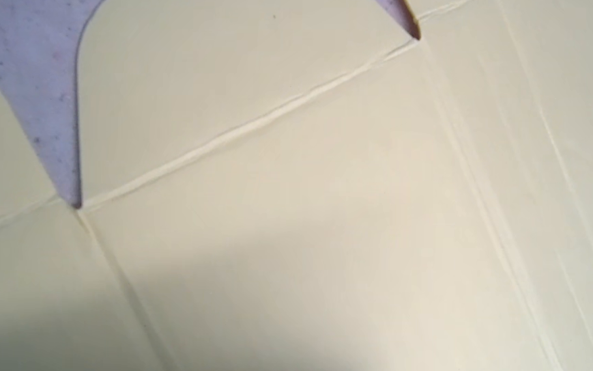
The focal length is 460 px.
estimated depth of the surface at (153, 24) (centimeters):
11.2
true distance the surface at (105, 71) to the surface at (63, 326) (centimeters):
5.2
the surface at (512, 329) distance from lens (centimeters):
14.3
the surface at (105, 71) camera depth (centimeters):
10.6
